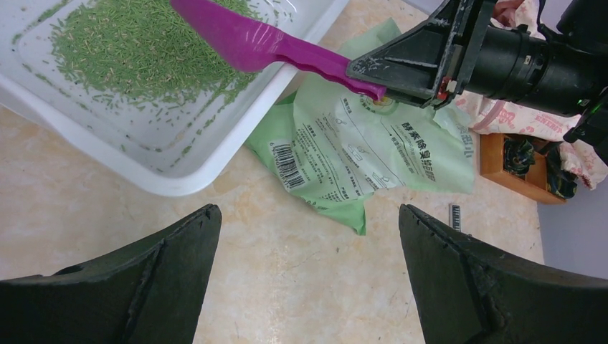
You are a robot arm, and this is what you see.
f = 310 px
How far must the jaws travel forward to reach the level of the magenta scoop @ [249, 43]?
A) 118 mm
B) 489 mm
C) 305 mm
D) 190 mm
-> D) 190 mm
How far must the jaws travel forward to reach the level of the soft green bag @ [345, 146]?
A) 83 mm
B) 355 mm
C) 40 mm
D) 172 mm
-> D) 172 mm
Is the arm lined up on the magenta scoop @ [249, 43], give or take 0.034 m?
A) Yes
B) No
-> B) No
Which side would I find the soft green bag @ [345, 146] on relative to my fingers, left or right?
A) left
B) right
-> B) right
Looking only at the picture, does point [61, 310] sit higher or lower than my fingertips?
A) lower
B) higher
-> A) lower
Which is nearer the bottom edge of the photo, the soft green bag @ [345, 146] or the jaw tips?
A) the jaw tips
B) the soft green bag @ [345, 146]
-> A) the jaw tips
